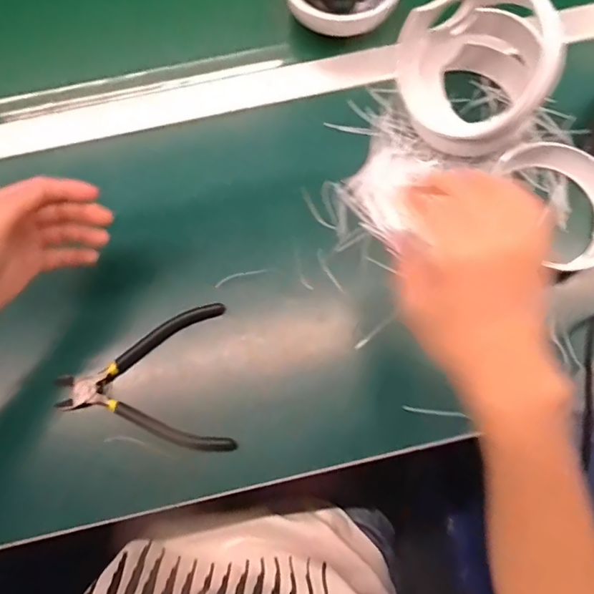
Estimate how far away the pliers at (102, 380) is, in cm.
39.1
